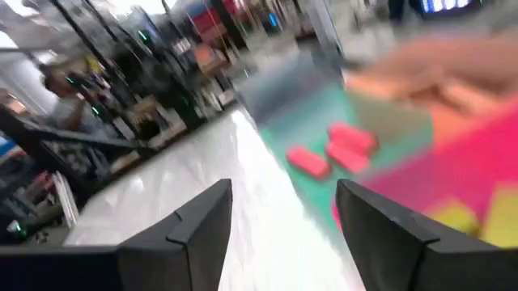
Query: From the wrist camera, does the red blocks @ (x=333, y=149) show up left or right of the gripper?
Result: Right
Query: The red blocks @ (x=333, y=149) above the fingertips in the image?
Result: Yes
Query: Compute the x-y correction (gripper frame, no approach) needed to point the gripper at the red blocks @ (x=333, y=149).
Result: Right by 8.4 cm; down by 6.4 cm
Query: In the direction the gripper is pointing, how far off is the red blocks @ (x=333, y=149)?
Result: About 20.8 cm
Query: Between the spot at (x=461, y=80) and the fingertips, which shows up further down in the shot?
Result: The fingertips
